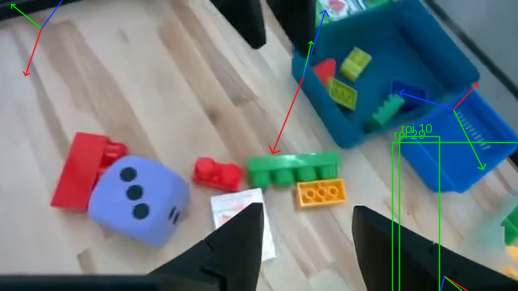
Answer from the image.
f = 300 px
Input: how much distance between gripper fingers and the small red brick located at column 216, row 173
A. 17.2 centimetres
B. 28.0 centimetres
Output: B
